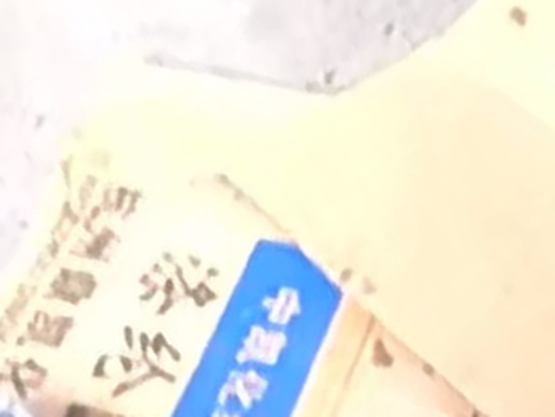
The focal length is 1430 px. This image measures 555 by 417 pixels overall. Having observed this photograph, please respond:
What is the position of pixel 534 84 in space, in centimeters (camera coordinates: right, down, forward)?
(21.5, -10.5, 119.4)

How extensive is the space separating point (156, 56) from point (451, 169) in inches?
11.78

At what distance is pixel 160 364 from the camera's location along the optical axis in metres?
1.093

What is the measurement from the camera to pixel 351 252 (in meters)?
1.113

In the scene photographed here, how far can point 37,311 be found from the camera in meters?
1.138

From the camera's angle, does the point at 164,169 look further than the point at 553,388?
Yes

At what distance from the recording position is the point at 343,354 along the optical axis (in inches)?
42.20

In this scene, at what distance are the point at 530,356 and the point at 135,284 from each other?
0.325 metres

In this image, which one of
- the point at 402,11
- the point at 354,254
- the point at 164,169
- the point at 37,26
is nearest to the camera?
the point at 354,254

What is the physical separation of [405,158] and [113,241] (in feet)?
0.803

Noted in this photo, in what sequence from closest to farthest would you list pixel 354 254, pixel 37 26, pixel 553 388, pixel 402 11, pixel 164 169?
pixel 553 388
pixel 354 254
pixel 164 169
pixel 402 11
pixel 37 26

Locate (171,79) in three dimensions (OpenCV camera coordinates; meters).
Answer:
(-0.091, -0.112, 1.282)

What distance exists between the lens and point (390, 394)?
1.045 m

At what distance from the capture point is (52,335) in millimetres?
1119

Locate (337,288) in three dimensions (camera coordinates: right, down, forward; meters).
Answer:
(0.046, 0.061, 1.108)

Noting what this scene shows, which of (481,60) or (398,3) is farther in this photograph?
(398,3)

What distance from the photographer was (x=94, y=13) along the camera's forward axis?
5.138 feet

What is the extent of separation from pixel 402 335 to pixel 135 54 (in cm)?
39.7

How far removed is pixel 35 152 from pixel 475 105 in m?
0.382

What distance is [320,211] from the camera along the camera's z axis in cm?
116.1

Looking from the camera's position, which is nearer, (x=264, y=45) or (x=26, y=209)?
(x=26, y=209)

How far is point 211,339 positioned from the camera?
43.42 inches

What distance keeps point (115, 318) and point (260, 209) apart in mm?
146
